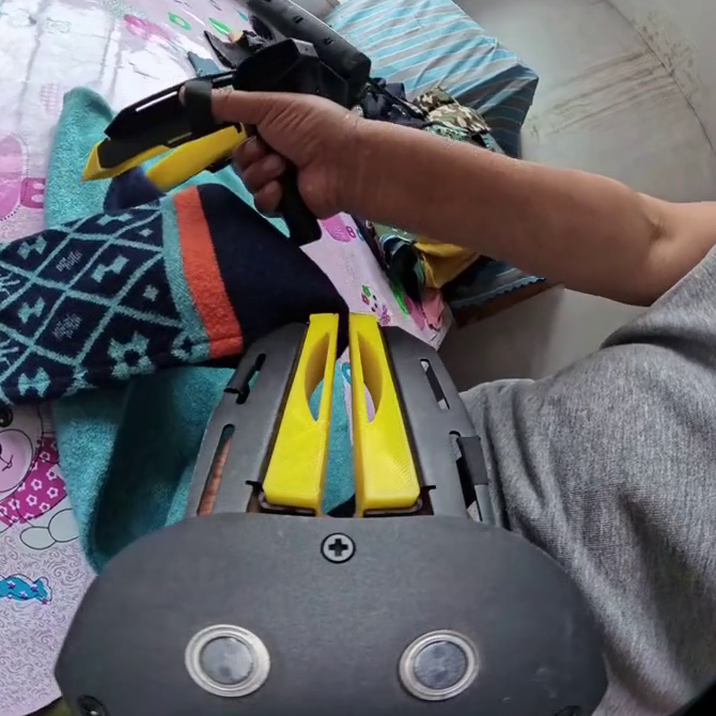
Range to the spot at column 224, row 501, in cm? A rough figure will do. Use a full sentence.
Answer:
The range from the camera to the spot at column 224, row 501 is 6 centimeters.
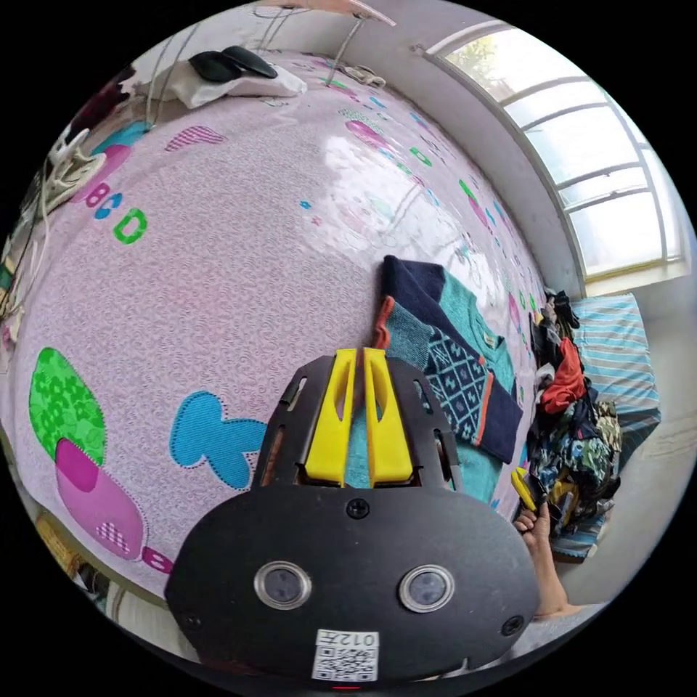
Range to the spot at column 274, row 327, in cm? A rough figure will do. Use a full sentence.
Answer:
The range from the camera to the spot at column 274, row 327 is 19 centimeters.
